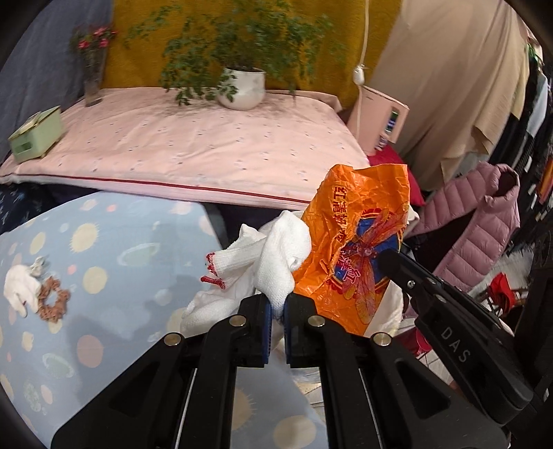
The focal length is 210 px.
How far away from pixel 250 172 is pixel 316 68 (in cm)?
65.4

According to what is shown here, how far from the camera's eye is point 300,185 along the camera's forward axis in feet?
1.269

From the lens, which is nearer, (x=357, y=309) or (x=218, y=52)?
(x=357, y=309)

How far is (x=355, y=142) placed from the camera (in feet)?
1.951

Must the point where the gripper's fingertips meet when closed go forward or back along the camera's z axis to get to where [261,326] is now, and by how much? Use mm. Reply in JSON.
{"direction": "back", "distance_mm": 54}

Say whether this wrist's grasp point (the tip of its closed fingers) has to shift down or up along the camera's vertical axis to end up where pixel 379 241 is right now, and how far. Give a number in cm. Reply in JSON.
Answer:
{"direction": "up", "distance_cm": 2.2}

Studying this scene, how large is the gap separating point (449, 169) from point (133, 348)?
113.9cm

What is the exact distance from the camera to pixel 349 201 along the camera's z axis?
15.5 cm

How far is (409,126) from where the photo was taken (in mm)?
831

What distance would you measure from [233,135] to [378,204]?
1.404ft

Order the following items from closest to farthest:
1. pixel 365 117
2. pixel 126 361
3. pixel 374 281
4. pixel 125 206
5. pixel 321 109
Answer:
pixel 374 281 < pixel 126 361 < pixel 125 206 < pixel 365 117 < pixel 321 109

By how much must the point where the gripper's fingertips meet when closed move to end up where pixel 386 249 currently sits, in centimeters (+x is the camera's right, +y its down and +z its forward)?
(8.0, -1.6, 1.0)

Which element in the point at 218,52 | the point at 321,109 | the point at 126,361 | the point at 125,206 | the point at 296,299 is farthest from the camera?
the point at 321,109

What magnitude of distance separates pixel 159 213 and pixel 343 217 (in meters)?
0.298

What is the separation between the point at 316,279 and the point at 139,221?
0.979 ft

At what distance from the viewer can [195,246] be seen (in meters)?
0.295

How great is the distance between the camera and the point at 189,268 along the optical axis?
26.9 centimetres

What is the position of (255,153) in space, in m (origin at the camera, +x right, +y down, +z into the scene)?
(-0.047, -0.151, 0.436)

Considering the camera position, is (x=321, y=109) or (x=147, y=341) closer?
(x=147, y=341)

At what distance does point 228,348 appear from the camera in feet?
0.207

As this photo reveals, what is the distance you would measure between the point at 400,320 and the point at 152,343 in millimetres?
334

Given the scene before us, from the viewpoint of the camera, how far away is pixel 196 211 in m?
0.341

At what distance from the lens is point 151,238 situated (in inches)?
11.18

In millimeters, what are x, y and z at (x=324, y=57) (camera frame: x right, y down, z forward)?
(186, -655, 633)

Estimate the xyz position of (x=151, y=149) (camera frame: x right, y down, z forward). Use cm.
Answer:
(-26.8, -15.9, 37.6)

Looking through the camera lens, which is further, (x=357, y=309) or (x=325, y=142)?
(x=325, y=142)

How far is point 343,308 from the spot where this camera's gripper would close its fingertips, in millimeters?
63
